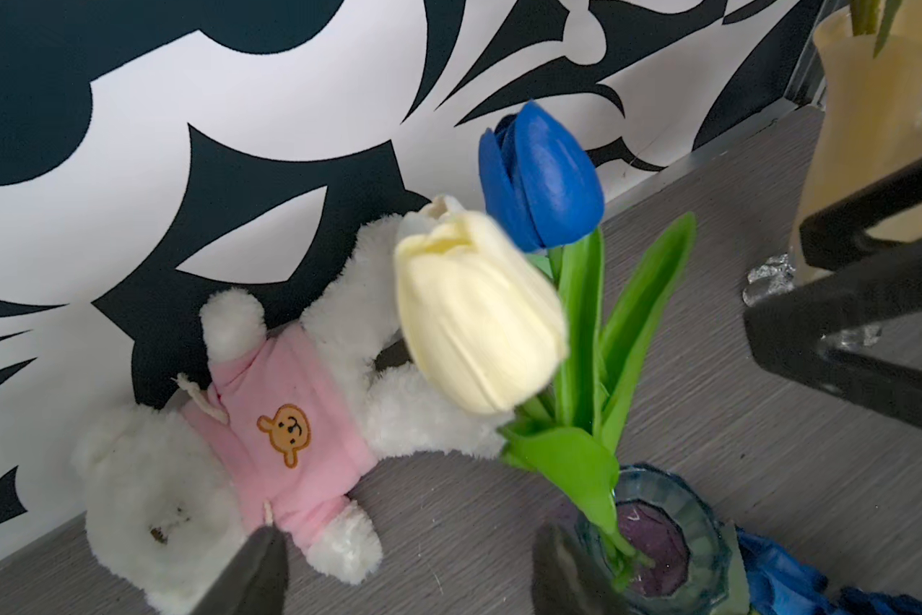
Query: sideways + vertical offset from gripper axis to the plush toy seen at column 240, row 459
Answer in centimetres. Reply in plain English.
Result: Move the gripper 11.0 cm left and 16.6 cm down.
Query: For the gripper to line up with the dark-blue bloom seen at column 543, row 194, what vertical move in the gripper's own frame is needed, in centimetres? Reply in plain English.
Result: 4.8 cm up in the tool frame.
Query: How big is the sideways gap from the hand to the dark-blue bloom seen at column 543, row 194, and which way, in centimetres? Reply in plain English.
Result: 3.8 cm right, approximately.
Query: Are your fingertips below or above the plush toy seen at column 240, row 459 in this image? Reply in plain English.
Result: In the image, the fingertips are below the plush toy seen at column 240, row 459.
